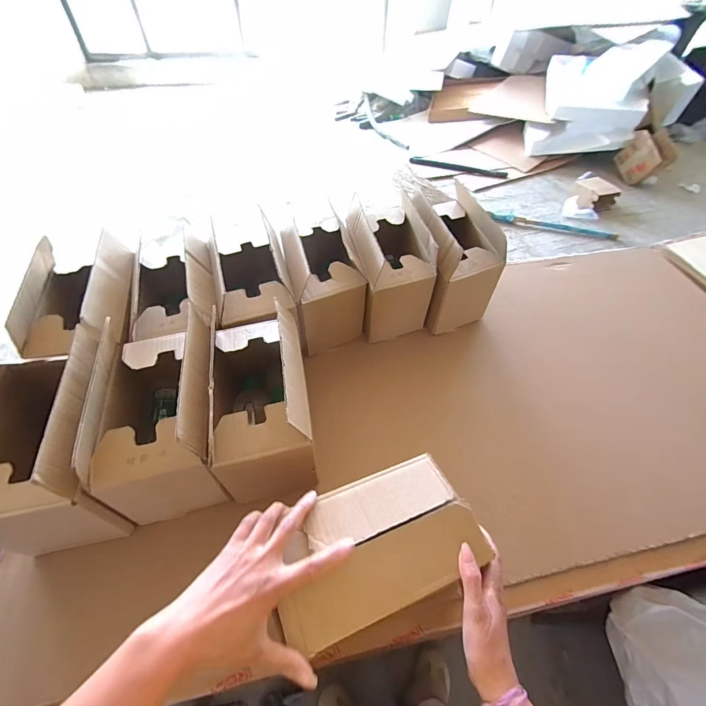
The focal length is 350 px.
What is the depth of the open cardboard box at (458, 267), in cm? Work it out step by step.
Endpoints: (455, 183), (471, 323)
Physical size ≈ 30.3 cm
Size in pixels = √((471 - 455)² + (323 - 183)²) = 141 px
Distance from the camera = focal length · physical size / size in pixels = 350 · 30.3 / 141 = 75.2 cm
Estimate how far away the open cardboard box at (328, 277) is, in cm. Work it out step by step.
Endpoints: (310, 201), (341, 345)
Physical size ≈ 29.8 cm
Size in pixels = √((341 - 310)² + (345 - 201)²) = 147 px
Distance from the camera = focal length · physical size / size in pixels = 350 · 29.8 / 147 = 71.0 cm
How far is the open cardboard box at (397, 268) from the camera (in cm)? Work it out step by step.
Endpoints: (355, 195), (382, 341)
Physical size ≈ 31.4 cm
Size in pixels = √((382 - 355)² + (341 - 195)²) = 148 px
Distance from the camera = focal length · physical size / size in pixels = 350 · 31.4 / 148 = 74.3 cm
